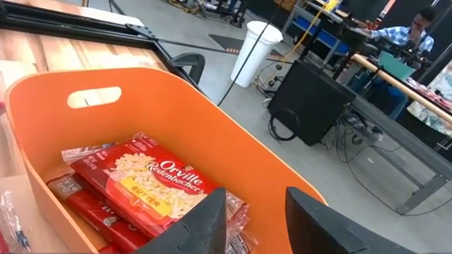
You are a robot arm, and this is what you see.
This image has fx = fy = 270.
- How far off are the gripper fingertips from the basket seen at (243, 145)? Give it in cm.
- About 19.4 centimetres.
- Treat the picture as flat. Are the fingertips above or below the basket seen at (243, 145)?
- Below.
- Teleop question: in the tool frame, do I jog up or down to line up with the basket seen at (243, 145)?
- Down.
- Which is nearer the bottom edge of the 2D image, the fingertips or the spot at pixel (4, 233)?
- The spot at pixel (4, 233).
